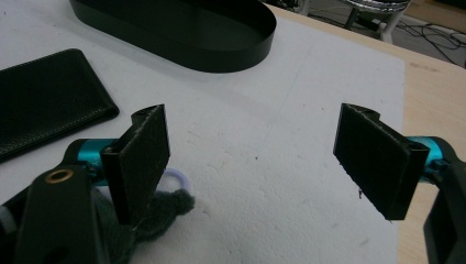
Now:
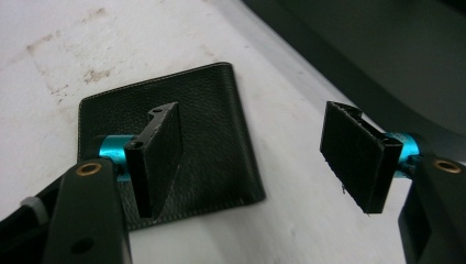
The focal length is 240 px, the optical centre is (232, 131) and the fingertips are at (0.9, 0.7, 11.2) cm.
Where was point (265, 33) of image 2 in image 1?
[105, 37]
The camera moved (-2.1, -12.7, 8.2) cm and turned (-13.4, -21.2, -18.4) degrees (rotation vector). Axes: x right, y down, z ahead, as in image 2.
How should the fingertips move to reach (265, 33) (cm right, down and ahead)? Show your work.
Match in image 1: (105, 37)
Lens distortion: small
Without the rotation = (105, 37) rotated by (13.4, 21.2, 18.4) degrees = (238, -46)
Parallax in y = -46 − 33 = -79 px
Pixels from centre = -46 − 131 = -177 px
Depth = (focal length × move down − pixels from centre × move ahead) / parallax = (240 × (-12.7) − (-177) × 8.2) / (-79) = (-3048 − (-1451.4)) / (-79) = -1596.6 / (-79) = 20.2 cm
Right of the camera = (x − centre x) × depth / focal length = (265 − 232) × 20.2 / 240 = 2.8 cm
Down from the camera = (y − centre y) × depth / focal length = (33 − 131) × 20.2 / 240 = -8.2 cm
Offset = (right, down, depth) − fingertips = (2.8, -8.2, 20.2) − (0.9, 0.7, 11.2) = (1.9, -8.9, 9.0) cm
Would the fingertips close on that exact spot? no
